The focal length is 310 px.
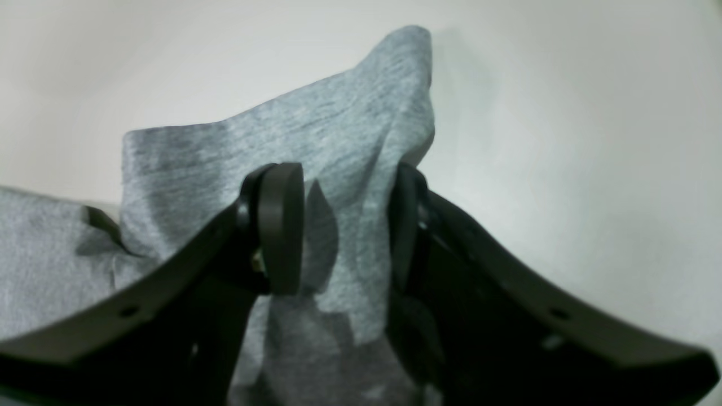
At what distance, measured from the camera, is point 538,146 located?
0.09 m

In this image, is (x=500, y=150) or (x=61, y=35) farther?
(x=61, y=35)

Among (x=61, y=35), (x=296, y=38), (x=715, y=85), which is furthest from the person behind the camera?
(x=61, y=35)

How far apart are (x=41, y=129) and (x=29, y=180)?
0.03m

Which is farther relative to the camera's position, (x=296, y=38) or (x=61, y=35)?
(x=61, y=35)

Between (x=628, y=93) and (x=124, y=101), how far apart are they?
216 millimetres

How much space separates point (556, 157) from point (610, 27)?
0.04 metres

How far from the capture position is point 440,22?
0.11 metres

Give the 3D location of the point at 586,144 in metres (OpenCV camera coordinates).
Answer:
(0.066, -0.017, 0.090)

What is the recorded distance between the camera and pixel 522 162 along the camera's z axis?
0.312ft

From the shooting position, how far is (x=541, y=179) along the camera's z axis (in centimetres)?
9.3

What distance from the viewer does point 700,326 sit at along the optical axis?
7.7 centimetres

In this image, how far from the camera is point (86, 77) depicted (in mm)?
174

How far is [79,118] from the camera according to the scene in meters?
0.17

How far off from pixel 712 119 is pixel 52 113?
0.970ft

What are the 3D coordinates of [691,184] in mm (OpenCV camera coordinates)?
(88, -5, 81)

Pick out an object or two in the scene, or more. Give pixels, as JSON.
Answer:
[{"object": "cloth", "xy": [338, 129]}]

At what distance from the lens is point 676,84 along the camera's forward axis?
8.5 cm
